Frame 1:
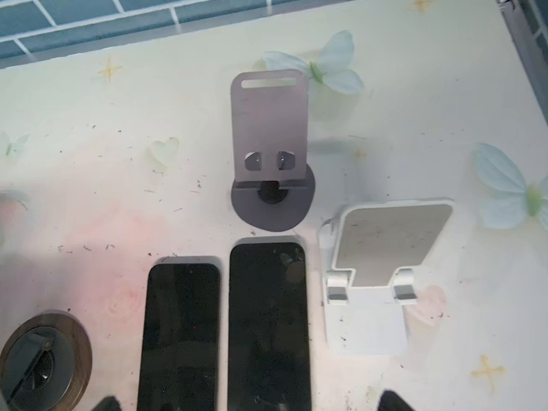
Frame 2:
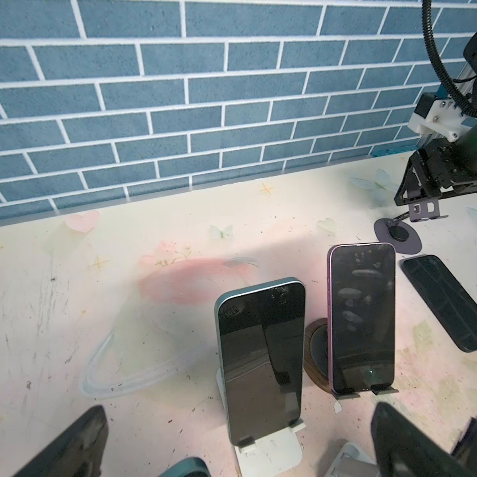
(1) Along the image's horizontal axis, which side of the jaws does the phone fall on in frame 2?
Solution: right
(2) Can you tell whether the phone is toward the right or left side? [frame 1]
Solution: left
